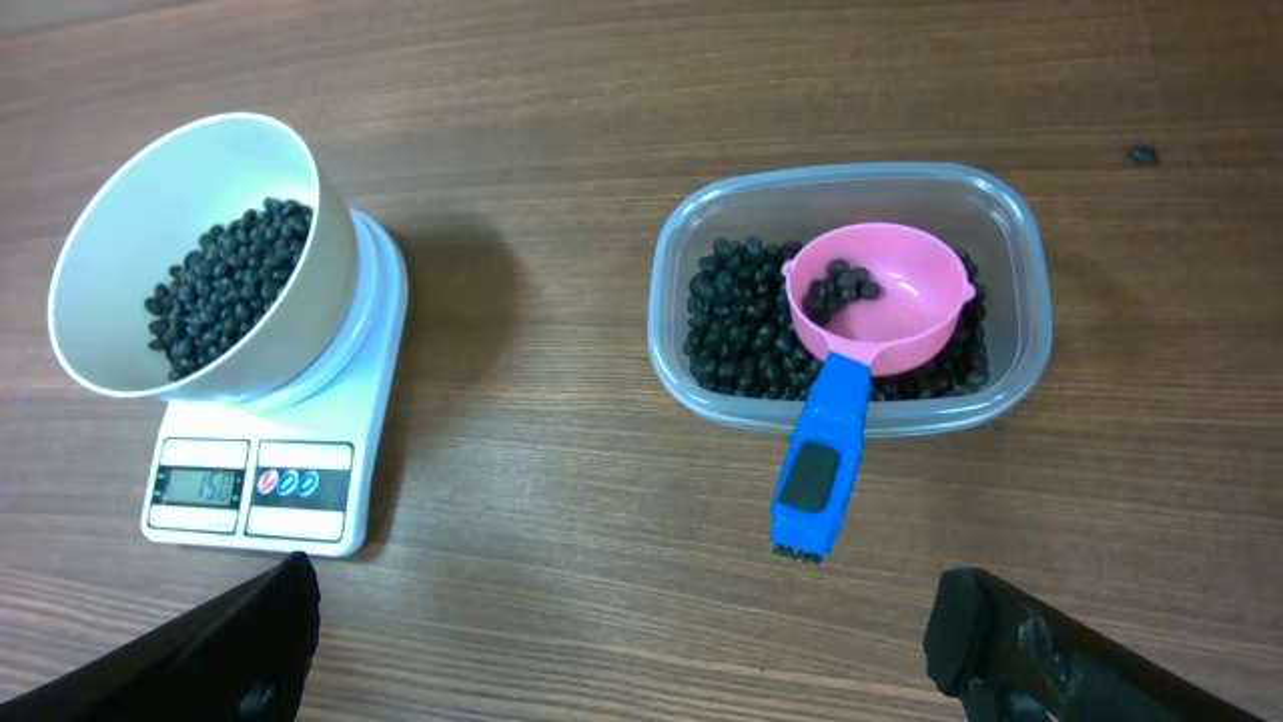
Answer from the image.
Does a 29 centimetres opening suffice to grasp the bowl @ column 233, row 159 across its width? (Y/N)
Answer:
Y
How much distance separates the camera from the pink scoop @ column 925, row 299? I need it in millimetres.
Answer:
299 millimetres
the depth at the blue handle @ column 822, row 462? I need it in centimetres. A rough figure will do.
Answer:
23 centimetres
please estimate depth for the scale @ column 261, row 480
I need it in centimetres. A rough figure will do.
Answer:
37 centimetres
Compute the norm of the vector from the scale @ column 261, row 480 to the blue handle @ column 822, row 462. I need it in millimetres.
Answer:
319 millimetres
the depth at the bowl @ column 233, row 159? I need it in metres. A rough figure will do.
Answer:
0.39 metres
